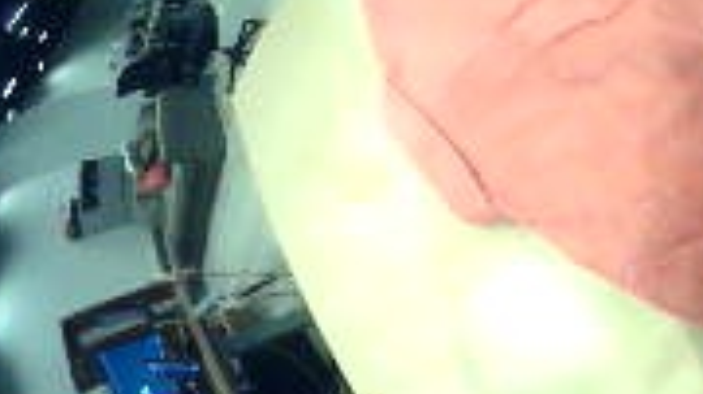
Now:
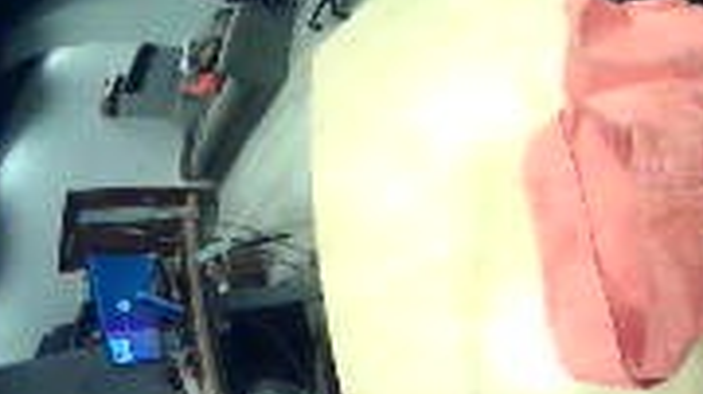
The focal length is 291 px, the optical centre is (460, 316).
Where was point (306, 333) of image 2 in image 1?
[322, 366]
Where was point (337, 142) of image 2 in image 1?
[267, 145]
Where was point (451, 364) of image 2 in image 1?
[384, 249]
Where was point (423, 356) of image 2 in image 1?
[365, 257]
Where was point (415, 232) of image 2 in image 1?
[330, 168]
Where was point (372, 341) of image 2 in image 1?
[331, 273]
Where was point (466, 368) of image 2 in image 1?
[394, 244]
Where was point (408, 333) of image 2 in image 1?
[350, 247]
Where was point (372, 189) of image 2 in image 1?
[297, 160]
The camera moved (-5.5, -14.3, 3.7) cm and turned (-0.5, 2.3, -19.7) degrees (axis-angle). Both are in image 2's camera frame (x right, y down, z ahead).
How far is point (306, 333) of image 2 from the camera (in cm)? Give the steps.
Match in image 1: (322, 366)
Lens distortion: too large to triangulate
Estimated depth ≈ 185.1 cm
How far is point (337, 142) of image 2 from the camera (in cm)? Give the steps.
Match in image 1: (267, 145)
Lens distortion: too large to triangulate
Estimated depth ≈ 31.0 cm
